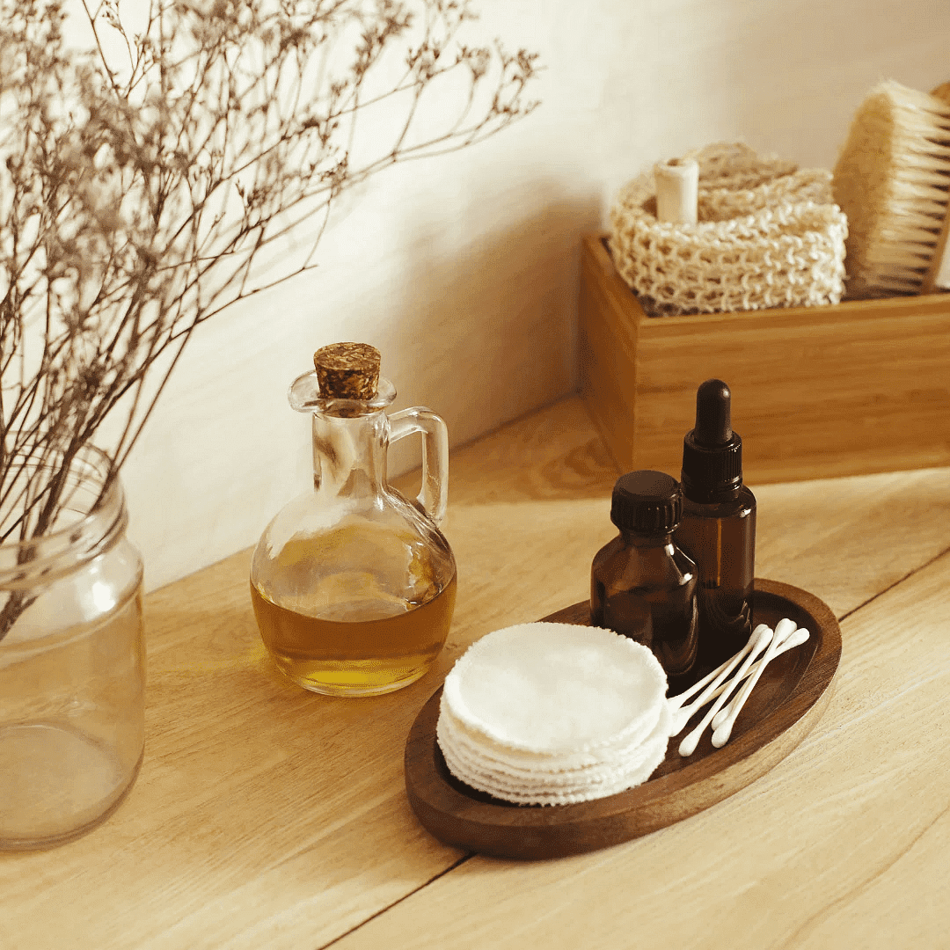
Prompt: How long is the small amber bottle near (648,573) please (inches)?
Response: 3.4in.

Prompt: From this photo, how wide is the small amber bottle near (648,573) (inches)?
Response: 1.6in.

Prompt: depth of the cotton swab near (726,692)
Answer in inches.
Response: 29.2in.

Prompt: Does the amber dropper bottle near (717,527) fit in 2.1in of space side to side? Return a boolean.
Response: True

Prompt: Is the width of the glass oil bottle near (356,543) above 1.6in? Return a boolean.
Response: True

